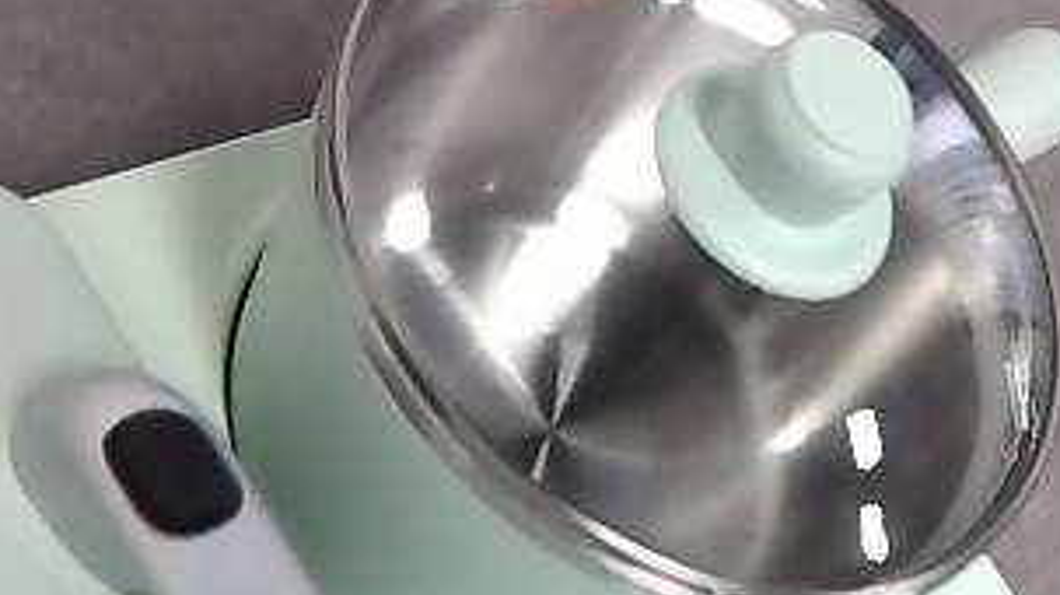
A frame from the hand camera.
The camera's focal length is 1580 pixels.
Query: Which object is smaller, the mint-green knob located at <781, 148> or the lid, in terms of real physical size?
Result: the mint-green knob
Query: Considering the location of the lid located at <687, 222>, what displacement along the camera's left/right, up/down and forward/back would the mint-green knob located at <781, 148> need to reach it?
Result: left 1.6 cm, then down 1.1 cm, then forward 0.8 cm
